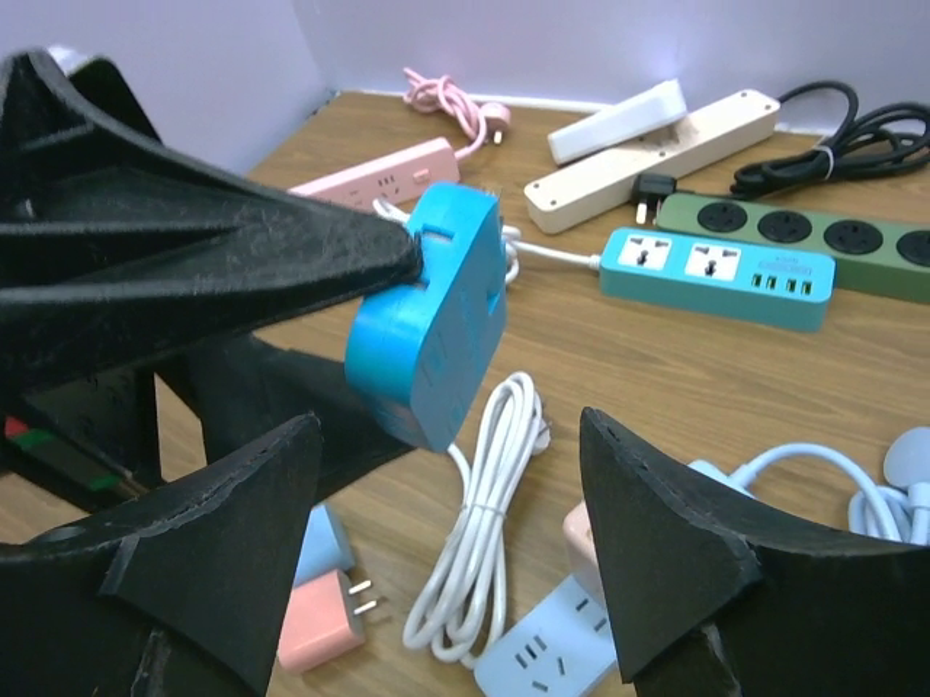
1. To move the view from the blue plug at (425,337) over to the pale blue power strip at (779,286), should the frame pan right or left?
Right.
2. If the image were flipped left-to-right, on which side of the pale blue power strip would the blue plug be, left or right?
Right.
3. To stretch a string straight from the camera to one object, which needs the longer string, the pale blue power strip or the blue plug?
The pale blue power strip.
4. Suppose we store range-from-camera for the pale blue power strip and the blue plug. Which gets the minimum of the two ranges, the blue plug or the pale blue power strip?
The blue plug.
